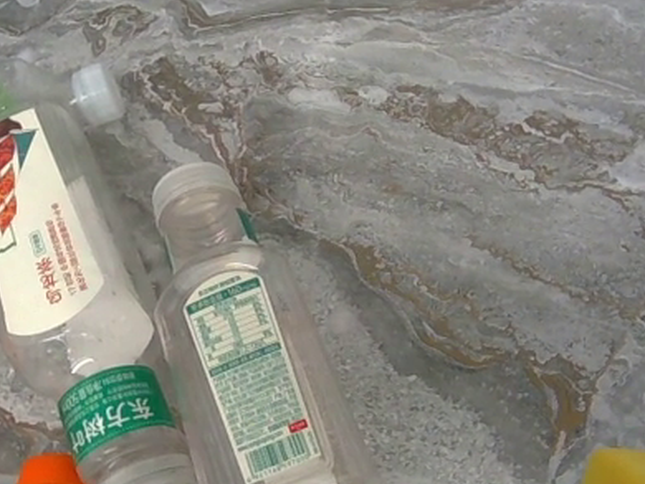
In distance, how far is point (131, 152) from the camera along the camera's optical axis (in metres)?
0.36

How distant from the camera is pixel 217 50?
0.40 meters

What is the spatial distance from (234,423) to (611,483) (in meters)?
0.14

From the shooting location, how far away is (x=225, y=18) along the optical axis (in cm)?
41.3

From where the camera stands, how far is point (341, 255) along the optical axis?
0.31 metres

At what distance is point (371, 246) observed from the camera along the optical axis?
30.7 centimetres

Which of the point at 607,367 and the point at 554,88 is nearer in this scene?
the point at 607,367

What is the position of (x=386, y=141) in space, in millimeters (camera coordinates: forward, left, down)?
(339, -32, -52)

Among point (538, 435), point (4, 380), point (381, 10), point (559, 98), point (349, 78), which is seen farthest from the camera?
point (381, 10)

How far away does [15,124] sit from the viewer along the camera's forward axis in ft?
0.95

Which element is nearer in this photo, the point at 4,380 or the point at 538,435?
the point at 538,435

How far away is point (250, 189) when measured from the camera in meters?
0.34

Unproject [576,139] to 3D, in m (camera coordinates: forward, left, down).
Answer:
(0.321, -0.121, -0.049)

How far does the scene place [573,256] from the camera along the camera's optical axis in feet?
0.95

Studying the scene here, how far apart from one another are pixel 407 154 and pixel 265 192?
75 mm

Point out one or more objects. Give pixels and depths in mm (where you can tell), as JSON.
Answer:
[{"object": "clear white-capped bottle", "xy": [255, 374]}, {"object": "white-labelled bottle", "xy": [47, 248], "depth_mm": 254}]

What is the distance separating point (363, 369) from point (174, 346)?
8.4cm
